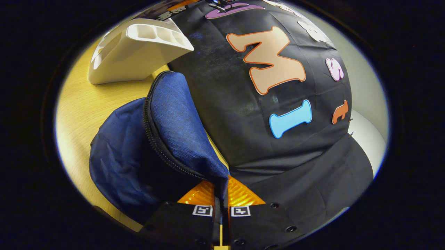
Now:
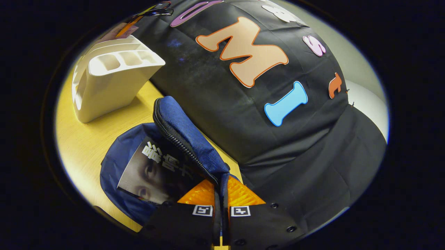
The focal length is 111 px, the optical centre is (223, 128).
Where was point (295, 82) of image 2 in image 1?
[305, 101]
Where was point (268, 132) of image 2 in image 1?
[266, 142]
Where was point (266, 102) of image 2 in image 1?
[272, 112]
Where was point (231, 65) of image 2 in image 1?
[251, 69]
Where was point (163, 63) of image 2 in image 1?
[192, 49]
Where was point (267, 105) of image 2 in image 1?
[273, 115]
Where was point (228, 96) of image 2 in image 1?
[240, 97]
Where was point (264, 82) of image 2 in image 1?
[276, 93]
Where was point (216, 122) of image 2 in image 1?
[219, 120]
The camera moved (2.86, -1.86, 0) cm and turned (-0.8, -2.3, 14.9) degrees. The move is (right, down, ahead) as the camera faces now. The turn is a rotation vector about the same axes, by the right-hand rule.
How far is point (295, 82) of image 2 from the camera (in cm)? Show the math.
Same point in image 1: (305, 101)
Lens distortion: too large to triangulate
Depth by eye ≈ 46.6 cm
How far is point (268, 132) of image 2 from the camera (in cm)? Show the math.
Same point in image 1: (266, 142)
Lens distortion: small
With the camera's turn undone = (266, 142) rotated by (0.8, 2.3, -14.9) degrees = (273, 128)
Parallax in x = 273 - 268 = 5 px, too small to triangulate
Depth by eye ≈ 60.2 cm
